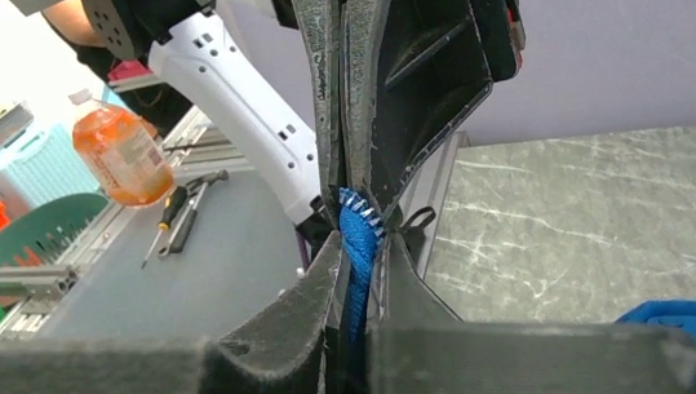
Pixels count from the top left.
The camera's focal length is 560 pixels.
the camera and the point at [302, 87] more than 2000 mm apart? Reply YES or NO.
NO
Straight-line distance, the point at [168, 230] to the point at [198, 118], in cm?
About 37.6 cm.
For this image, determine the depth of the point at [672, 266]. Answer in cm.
49.7 cm or so.
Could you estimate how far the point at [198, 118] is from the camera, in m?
1.139 m from the camera.
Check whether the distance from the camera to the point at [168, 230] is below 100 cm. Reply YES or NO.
YES
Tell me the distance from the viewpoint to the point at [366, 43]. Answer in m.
About 0.137 m from the camera.
